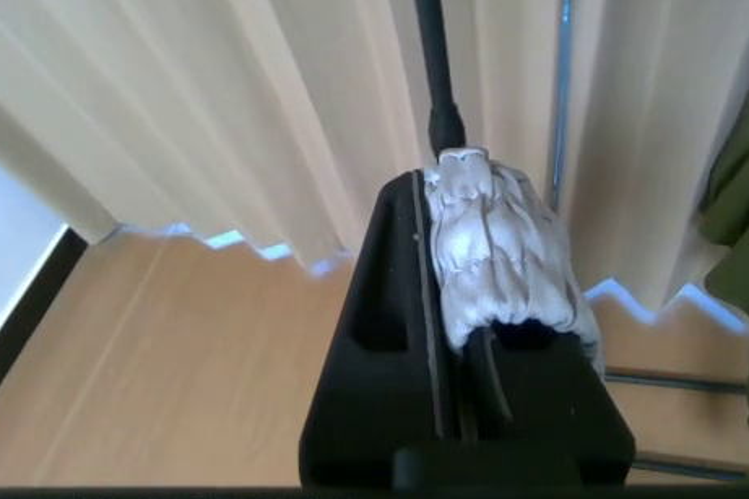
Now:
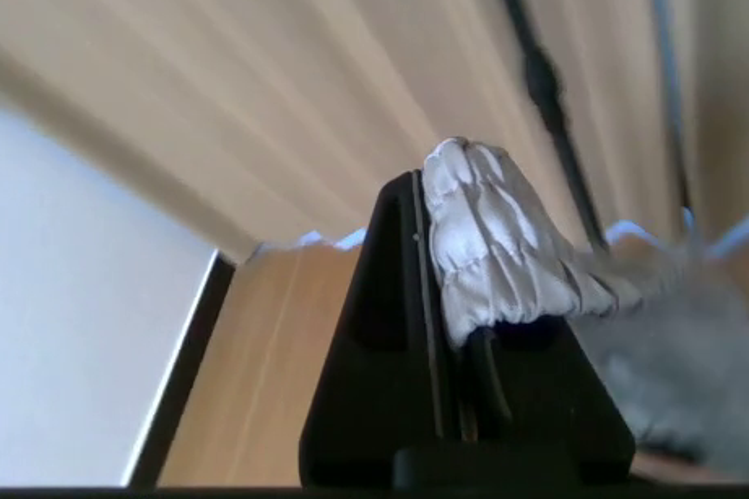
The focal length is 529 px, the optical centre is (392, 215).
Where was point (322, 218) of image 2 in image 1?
[194, 212]
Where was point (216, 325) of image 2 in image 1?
[51, 307]
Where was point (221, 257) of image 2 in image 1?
[71, 233]
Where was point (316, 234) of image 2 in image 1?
[184, 227]
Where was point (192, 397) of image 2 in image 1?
[5, 385]
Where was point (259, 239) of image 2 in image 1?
[119, 220]
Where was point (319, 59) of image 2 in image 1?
[223, 48]
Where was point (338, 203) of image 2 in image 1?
[217, 199]
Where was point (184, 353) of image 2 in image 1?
[4, 334]
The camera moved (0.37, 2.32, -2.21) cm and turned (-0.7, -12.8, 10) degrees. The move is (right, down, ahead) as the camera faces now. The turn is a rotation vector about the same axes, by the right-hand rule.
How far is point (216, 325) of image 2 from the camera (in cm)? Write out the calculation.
In image 1: (51, 307)
Lens distortion: small
Corrected for the turn = (51, 307) rotated by (0.7, 12.8, -10) degrees = (217, 333)
Disparity in y = 333 - 325 = 8 px, too small to triangulate
Depth ≈ 174.5 cm
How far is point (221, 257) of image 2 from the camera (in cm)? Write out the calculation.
In image 1: (71, 233)
Lens distortion: small
Corrected for the turn = (71, 233) rotated by (0.7, 12.8, -10) degrees = (222, 265)
Disparity in y = 265 - 257 = 8 px, too small to triangulate
Depth ≈ 175.4 cm
